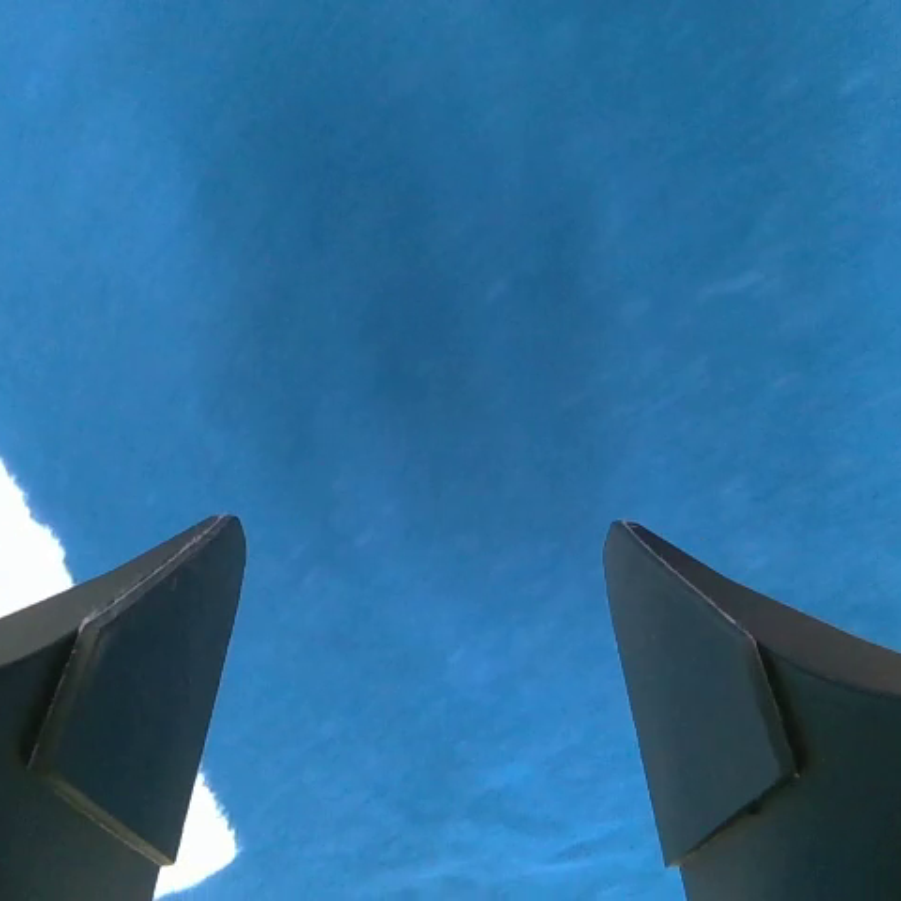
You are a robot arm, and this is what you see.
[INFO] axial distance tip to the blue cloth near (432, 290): 6 centimetres
